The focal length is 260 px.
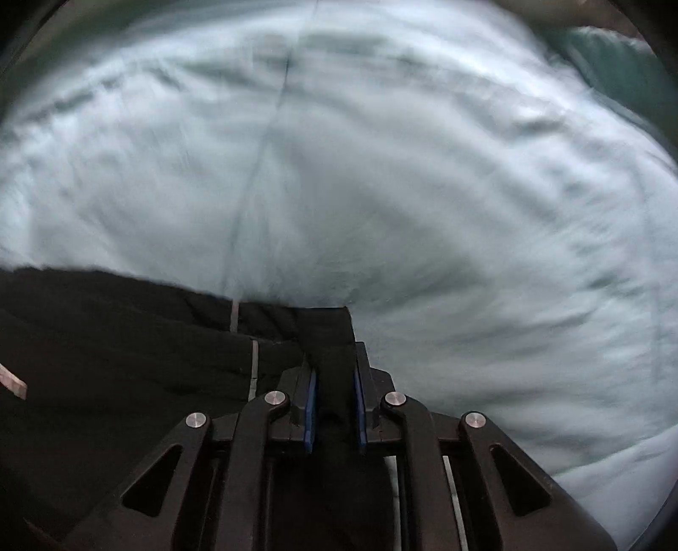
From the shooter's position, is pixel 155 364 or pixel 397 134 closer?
pixel 155 364

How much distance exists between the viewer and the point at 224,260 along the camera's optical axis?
142 millimetres

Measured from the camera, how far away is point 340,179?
0.501 feet

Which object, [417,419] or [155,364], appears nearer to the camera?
[417,419]

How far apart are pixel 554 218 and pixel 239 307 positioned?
9.37 inches

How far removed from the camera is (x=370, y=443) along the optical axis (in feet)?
0.203

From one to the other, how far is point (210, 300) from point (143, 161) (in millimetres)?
144

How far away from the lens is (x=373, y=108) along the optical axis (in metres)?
0.167

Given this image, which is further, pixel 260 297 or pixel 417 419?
pixel 260 297

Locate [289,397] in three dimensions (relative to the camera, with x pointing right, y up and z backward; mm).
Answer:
(-15, -37, -75)

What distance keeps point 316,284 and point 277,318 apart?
32 mm

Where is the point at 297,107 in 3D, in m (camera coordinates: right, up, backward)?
(-0.030, 0.130, -0.163)

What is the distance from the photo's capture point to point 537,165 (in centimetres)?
16.4

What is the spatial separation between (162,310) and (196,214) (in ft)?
0.210

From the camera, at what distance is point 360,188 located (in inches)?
6.00

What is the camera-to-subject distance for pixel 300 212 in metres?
0.148

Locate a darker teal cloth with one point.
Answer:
(614,68)

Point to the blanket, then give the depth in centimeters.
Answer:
(423, 190), 15.4 centimeters

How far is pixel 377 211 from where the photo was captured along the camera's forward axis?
0.151 metres
